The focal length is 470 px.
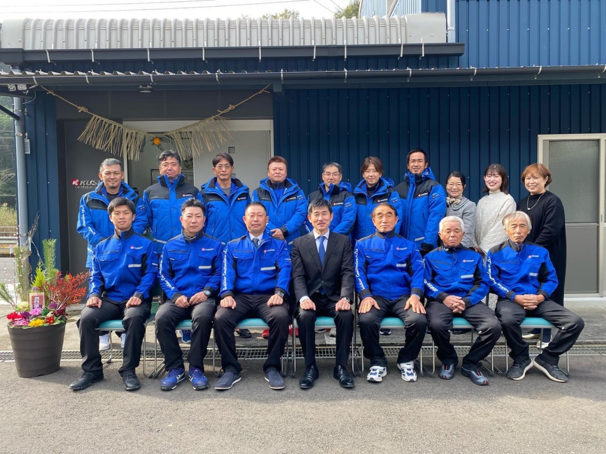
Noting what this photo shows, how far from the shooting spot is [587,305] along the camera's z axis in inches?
239

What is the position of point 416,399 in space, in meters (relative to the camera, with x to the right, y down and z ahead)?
(0.84, 1.28, 3.45)

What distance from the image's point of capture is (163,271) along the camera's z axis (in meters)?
4.09

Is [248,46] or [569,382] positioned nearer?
[569,382]

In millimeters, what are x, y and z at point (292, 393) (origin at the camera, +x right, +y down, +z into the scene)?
(-79, 1278, 3562)

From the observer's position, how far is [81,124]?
6496 mm

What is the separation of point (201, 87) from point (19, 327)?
3.05 m

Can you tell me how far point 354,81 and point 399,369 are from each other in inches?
121

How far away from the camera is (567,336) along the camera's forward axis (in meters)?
3.80

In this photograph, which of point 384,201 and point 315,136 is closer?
point 384,201

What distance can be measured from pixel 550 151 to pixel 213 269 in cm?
485

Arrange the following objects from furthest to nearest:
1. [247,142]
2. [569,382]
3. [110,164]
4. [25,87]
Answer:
[247,142] > [25,87] > [110,164] > [569,382]

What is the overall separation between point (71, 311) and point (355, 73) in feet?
15.5

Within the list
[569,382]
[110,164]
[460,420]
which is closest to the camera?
[460,420]

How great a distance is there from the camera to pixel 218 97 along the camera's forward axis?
621 cm

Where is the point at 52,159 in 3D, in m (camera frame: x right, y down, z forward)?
(-3.31, -0.89, 6.16)

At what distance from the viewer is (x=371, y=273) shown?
414 cm

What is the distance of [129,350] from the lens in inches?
148

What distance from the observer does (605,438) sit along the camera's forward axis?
287 cm

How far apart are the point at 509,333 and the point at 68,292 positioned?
3.87 m

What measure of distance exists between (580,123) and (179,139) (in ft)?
17.6

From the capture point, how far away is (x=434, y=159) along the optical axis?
6.20 meters

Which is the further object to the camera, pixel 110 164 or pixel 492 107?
pixel 492 107
